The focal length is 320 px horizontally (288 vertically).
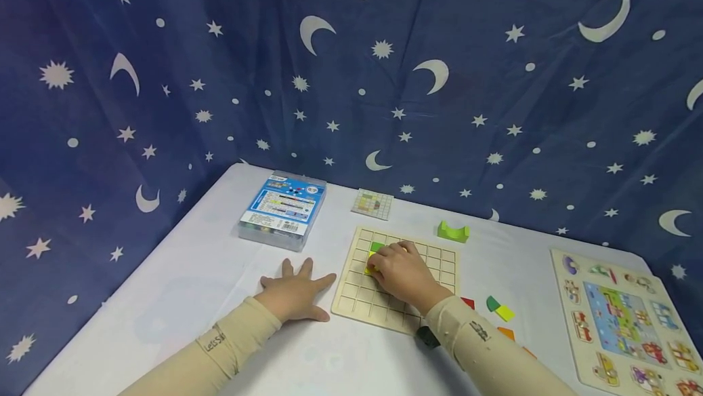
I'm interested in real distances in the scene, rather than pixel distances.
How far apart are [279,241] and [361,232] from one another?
0.177 meters

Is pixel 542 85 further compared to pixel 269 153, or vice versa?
pixel 269 153

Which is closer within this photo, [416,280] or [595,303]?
[416,280]

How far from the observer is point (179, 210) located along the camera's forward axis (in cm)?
66.3

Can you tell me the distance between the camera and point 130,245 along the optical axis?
0.526m

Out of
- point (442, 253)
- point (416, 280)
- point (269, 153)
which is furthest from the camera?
point (269, 153)

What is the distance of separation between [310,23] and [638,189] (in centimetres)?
72.6

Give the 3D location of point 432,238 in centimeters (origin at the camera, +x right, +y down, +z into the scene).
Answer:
(17.7, 9.8, 71.2)

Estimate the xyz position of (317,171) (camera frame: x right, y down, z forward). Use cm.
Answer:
(-8.3, -7.2, 78.3)

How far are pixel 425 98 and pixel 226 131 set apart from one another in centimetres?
44.7

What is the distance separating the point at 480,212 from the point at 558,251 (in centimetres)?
18.5

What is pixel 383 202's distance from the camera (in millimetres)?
783

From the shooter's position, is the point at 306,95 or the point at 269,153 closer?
the point at 306,95

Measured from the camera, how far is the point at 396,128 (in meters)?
0.645

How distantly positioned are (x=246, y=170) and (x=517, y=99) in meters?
0.605

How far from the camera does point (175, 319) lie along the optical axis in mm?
510

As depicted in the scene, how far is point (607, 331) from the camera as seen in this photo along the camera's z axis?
0.605 meters

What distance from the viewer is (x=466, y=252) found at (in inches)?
27.41

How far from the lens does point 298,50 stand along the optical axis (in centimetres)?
55.5

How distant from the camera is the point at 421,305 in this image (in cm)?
49.1

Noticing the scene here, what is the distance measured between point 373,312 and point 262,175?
0.446 meters

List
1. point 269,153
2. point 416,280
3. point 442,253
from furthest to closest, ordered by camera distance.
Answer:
point 269,153, point 442,253, point 416,280

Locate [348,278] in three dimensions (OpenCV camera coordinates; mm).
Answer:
(-6, 167, 610)
